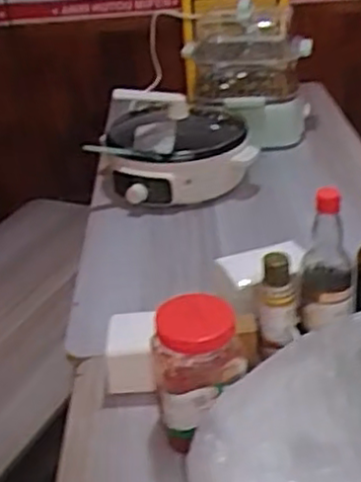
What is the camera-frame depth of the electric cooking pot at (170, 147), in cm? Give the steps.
Edges: (82, 146), (255, 161)
Real size across the view ~ 37.6 cm
Size in pixels = sqrt((255 - 82)**2 + (161 - 146)**2) = 174 px
Focal length ~ 710 px
Distance from the camera = focal length * real size / size in pixels = 710 * 37.6 / 174 = 153.4 cm
